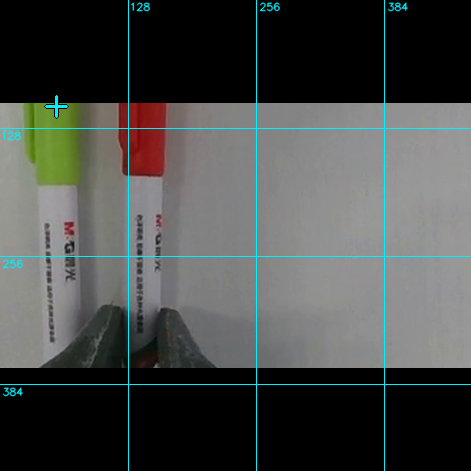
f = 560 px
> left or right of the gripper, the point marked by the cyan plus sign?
left
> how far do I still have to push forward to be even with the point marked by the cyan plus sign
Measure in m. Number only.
0.035
